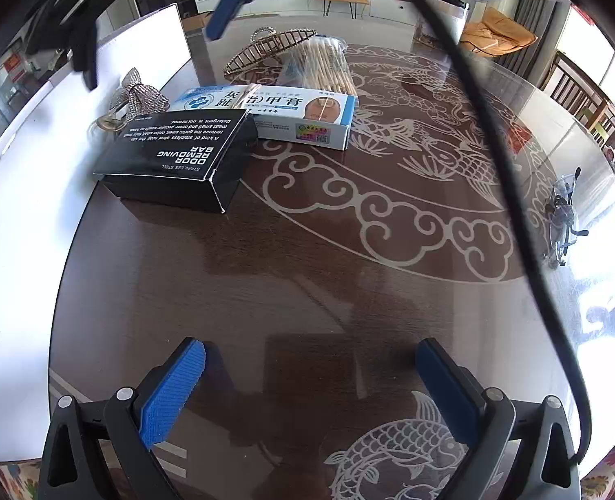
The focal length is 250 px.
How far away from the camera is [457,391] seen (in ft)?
0.199

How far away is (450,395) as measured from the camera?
6.4cm

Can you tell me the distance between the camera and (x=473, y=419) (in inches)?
1.90

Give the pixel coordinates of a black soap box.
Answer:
(172, 158)

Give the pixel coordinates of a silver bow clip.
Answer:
(138, 99)

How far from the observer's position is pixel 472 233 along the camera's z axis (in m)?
0.135

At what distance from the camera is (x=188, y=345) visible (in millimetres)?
92

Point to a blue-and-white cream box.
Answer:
(286, 116)

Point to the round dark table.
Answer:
(356,279)

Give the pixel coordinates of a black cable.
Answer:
(515, 197)
